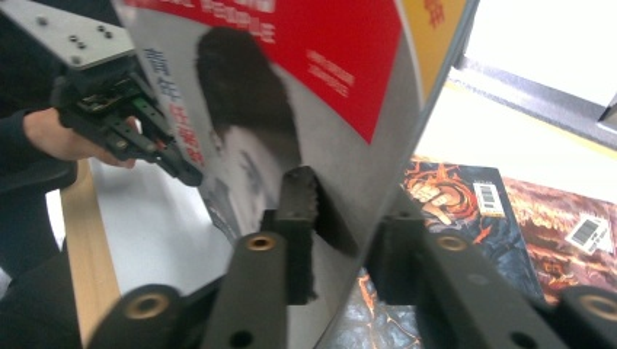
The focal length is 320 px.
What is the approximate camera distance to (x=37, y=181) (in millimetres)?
375

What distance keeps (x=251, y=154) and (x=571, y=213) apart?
29.2 cm

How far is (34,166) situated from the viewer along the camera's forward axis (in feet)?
1.229

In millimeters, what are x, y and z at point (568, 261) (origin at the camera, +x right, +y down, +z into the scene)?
(205, 68, 246)

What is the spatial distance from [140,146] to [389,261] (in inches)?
9.93

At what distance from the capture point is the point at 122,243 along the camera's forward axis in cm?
31.5

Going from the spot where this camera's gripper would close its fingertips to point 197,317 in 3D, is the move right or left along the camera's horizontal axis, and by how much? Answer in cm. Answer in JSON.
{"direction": "left", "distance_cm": 3.1}

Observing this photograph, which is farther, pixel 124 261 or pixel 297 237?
pixel 124 261

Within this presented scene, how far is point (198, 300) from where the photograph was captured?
2.50 inches

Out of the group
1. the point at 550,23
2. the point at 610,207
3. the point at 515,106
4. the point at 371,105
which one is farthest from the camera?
the point at 515,106

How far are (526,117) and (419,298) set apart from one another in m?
0.462

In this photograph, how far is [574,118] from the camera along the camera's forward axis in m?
1.455

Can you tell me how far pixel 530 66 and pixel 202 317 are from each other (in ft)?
6.392

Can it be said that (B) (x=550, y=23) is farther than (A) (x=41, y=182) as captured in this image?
Yes

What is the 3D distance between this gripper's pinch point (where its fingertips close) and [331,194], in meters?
0.021

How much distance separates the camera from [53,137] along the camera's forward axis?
12.09 inches

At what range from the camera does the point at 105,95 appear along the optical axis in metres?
0.262

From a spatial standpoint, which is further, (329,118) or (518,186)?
(518,186)

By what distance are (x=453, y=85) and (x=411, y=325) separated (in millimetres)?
413

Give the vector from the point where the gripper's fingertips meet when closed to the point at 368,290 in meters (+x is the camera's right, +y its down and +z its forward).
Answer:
(0.037, 0.077, 0.120)

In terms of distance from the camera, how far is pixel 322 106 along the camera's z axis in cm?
8.3

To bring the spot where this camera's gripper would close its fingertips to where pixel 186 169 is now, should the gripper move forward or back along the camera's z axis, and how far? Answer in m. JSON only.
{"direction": "forward", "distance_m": 0.160}

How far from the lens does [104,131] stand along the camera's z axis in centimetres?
25.6

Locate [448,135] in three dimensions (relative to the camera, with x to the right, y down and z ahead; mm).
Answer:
(184, -51, 408)

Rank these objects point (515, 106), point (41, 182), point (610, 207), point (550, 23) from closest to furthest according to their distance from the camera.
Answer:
point (610, 207) < point (41, 182) < point (550, 23) < point (515, 106)

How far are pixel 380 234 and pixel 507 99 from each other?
6.128 ft

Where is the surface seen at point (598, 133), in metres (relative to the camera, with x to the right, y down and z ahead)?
(1.281, -0.184, 1.376)
